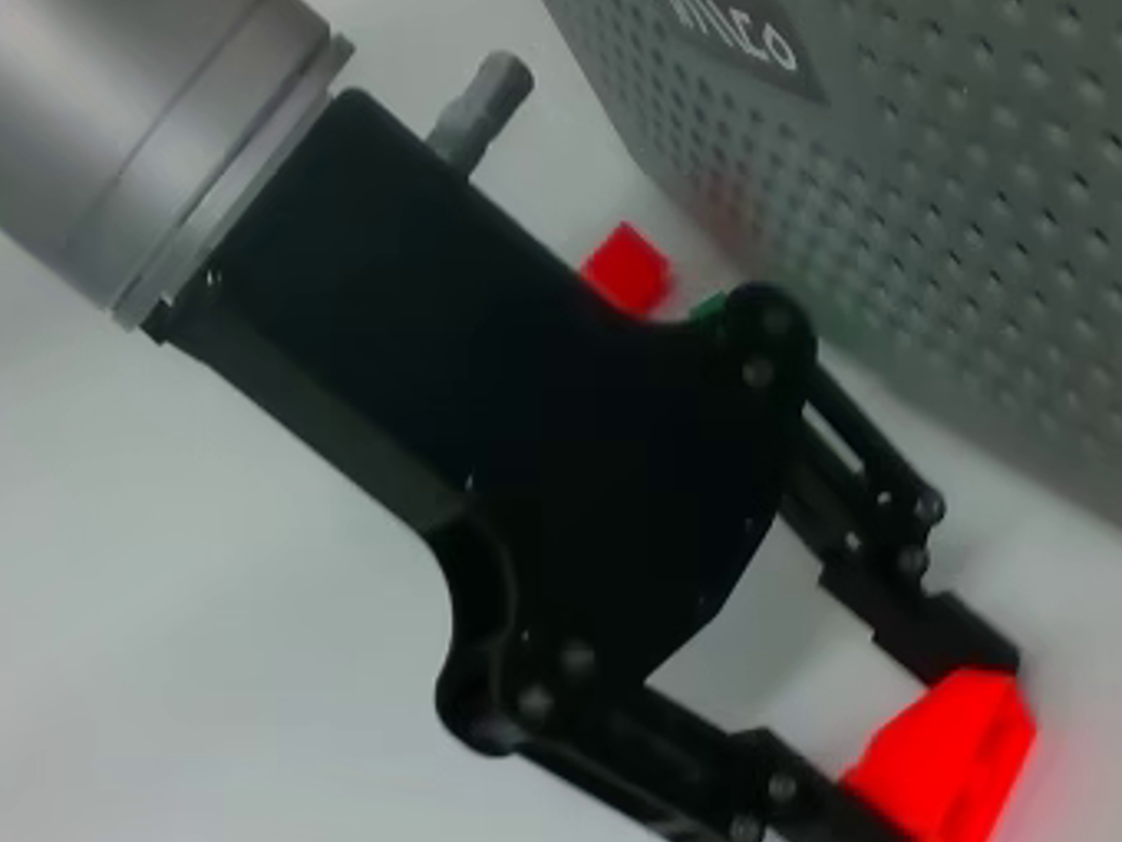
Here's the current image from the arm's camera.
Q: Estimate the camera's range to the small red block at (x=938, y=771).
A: 32.6 centimetres
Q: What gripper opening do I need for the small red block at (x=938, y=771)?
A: 2.1 centimetres
